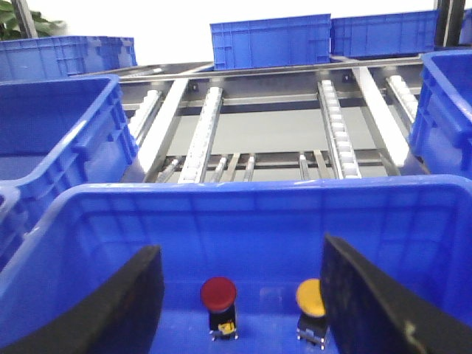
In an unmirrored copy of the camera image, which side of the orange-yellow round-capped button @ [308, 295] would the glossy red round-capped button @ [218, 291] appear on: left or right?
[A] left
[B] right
A
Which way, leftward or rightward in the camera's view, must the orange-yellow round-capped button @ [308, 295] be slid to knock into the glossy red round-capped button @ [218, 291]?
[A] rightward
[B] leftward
B
